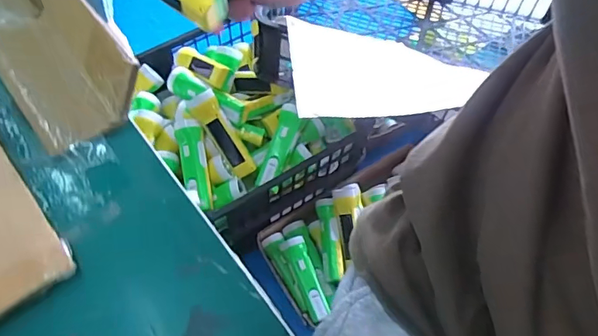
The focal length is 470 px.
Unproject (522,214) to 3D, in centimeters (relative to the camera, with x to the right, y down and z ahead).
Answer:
(12.1, 2.5, 25.3)

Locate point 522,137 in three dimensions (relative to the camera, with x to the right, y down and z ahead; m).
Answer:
(0.126, -0.017, 0.263)

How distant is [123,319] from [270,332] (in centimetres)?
7.6

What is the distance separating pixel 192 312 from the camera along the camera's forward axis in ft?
0.803

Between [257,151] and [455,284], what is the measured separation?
2.071 ft

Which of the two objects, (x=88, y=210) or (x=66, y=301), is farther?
(x=88, y=210)

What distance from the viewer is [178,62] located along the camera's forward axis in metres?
0.927

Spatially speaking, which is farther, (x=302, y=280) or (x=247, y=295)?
(x=302, y=280)

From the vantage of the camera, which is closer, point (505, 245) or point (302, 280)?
point (505, 245)

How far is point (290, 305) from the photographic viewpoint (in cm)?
90.5

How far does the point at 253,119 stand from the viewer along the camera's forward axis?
2.906ft

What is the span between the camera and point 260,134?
0.865 m

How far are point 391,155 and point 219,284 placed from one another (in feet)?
2.684

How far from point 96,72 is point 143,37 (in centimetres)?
97.5

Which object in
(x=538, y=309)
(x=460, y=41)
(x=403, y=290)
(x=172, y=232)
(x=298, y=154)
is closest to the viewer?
(x=538, y=309)

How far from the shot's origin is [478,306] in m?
0.281

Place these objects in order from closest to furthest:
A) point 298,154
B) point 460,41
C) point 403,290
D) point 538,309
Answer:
point 538,309
point 403,290
point 298,154
point 460,41

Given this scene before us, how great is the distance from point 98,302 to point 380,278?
0.180 meters

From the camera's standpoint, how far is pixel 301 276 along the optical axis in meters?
0.913

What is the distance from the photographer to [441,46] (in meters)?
0.958

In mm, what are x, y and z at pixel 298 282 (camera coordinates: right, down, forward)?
(-1, 225, 917)

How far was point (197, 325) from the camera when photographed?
0.242 metres

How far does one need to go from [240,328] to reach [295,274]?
2.255 feet
